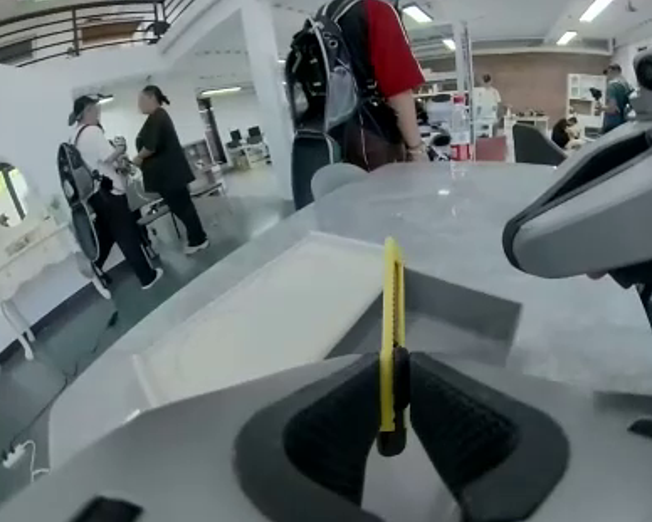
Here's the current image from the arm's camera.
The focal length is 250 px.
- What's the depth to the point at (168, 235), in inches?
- 124.6 inches
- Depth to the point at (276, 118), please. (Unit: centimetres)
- 260.4 centimetres
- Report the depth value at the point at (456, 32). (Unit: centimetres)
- 126.3 centimetres
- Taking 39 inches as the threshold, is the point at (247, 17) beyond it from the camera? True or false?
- True
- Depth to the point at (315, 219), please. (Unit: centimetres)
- 60.6 centimetres
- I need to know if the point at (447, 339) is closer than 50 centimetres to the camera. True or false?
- True
